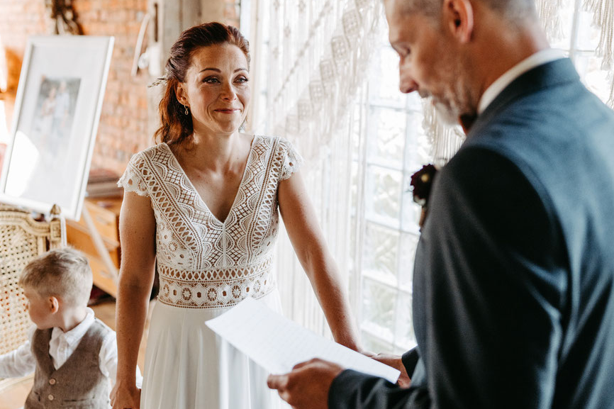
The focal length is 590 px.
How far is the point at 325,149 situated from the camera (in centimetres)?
213

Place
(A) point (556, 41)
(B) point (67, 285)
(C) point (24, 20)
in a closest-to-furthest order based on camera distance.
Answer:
(A) point (556, 41)
(B) point (67, 285)
(C) point (24, 20)

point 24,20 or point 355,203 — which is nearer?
point 355,203

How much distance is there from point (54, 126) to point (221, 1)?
40.0 inches

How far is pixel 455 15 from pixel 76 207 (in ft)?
7.89

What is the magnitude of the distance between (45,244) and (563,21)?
74.5 inches

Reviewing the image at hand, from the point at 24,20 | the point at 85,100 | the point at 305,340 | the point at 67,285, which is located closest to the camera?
the point at 305,340

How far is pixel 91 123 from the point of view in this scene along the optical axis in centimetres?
278

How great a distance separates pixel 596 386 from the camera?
70 cm

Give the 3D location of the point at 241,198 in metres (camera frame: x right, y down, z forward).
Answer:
(-0.17, -0.02, 1.53)

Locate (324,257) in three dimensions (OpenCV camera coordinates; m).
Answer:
(0.05, 0.14, 1.59)

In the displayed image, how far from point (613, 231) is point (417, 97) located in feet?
4.29

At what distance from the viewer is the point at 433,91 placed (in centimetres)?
75

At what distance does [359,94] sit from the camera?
2018 millimetres

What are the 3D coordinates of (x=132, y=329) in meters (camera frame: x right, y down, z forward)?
(-0.45, 0.32, 1.54)

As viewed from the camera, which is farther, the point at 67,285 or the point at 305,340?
the point at 67,285

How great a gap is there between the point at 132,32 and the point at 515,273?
3.83m

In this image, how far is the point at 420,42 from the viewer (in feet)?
2.42

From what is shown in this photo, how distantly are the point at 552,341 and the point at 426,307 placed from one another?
140 millimetres

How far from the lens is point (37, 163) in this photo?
297cm

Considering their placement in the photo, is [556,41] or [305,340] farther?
[556,41]

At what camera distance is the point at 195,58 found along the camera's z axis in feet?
5.06

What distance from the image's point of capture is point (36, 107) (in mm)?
3020
